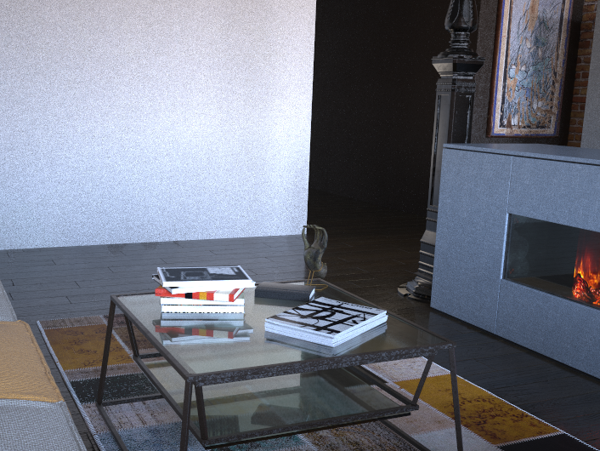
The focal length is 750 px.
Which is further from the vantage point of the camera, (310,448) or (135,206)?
(135,206)

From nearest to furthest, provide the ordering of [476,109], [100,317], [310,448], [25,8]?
[310,448], [100,317], [25,8], [476,109]

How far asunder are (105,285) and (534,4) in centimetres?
442

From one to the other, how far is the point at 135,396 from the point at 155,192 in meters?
2.91

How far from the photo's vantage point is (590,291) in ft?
9.85

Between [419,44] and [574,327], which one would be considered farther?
[419,44]

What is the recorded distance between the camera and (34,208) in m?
4.95

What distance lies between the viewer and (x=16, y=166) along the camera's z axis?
4.86 metres

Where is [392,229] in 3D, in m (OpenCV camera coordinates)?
(0.76, 0.03, 6.30)

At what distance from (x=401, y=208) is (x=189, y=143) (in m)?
2.73

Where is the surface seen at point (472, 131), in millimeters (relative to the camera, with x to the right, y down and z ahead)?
(1453, -788, 6496)

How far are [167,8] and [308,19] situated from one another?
1.08m

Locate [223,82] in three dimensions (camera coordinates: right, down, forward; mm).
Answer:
(-552, -1022, 5416)

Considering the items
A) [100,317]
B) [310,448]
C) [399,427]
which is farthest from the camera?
[100,317]

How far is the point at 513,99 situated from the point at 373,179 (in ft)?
5.74

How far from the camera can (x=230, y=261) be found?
482 centimetres

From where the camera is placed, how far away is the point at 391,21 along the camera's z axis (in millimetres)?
7446

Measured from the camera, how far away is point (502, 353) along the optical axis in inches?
128

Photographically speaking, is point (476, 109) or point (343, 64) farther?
point (343, 64)

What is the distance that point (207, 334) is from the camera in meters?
2.01

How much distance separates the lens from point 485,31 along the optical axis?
251 inches

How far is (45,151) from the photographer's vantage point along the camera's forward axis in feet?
16.2

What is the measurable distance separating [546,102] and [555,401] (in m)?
4.50
